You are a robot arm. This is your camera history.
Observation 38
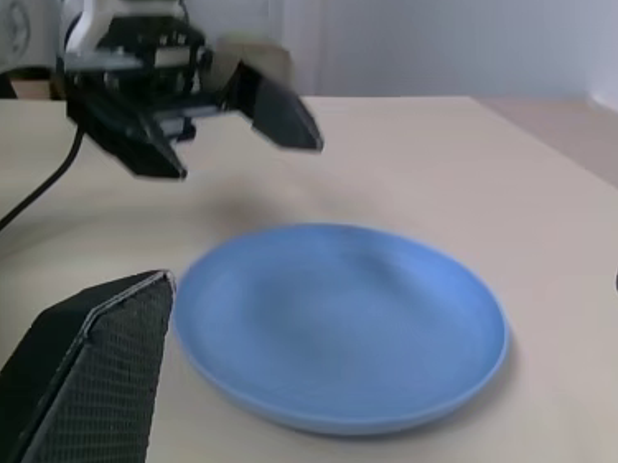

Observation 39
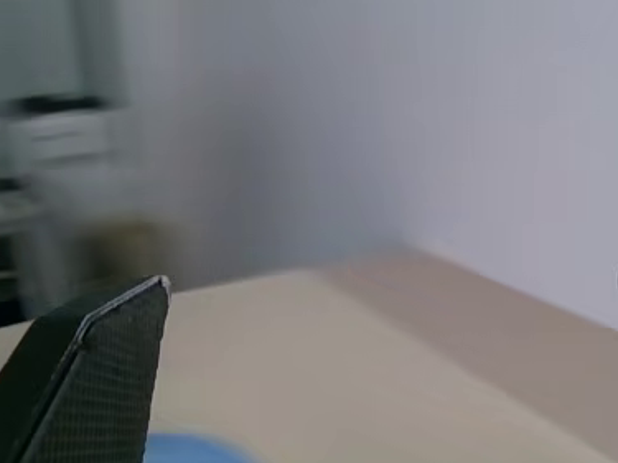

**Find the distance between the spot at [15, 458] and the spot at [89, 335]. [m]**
around 0.018 m

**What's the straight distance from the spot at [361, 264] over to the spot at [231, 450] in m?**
around 0.480 m

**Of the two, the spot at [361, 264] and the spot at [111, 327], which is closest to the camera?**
the spot at [111, 327]

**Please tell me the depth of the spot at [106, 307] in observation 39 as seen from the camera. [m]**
around 0.079 m

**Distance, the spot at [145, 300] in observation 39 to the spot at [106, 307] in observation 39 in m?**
around 0.010 m

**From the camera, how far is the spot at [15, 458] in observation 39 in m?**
around 0.058 m

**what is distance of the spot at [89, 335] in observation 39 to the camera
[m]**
around 0.074 m

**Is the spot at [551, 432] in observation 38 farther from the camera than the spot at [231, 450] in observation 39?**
no

